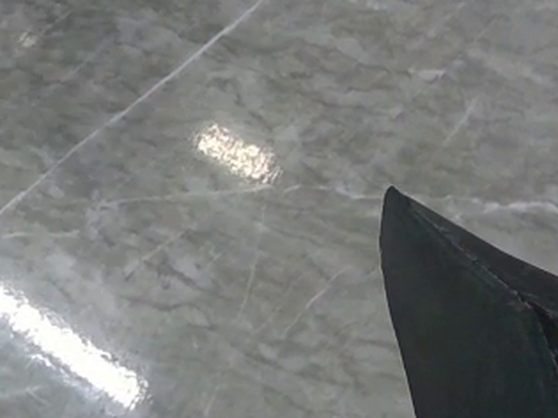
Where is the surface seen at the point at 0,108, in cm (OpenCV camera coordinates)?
(-16.3, -5.8, 38.9)

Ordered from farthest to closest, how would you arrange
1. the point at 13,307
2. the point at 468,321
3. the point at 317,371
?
the point at 13,307, the point at 317,371, the point at 468,321

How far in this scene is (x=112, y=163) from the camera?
375 mm

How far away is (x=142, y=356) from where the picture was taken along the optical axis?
1.172 feet

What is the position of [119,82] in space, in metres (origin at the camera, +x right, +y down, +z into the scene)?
(-0.090, -0.071, 0.381)

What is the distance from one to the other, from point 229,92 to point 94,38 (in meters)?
0.089

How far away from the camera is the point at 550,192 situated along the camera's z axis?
0.344 m

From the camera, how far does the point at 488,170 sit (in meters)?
0.349

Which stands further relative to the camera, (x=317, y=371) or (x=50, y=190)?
(x=50, y=190)

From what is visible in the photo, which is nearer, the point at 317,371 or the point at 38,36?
the point at 317,371

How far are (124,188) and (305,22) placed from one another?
133 millimetres

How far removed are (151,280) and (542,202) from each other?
7.66 inches

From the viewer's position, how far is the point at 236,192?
1.193 feet

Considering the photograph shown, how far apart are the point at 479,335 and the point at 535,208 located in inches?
10.25

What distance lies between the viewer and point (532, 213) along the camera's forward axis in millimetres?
344

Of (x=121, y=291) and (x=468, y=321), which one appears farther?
(x=121, y=291)

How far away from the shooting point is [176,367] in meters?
0.354

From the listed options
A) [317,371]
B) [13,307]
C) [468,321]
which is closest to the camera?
[468,321]

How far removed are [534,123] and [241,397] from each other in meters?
0.194

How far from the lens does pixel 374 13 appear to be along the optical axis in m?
0.368

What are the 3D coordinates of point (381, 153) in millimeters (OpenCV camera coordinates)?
(51, -29, 357)

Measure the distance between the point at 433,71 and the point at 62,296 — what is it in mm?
226

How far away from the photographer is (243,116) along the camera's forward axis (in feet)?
1.212
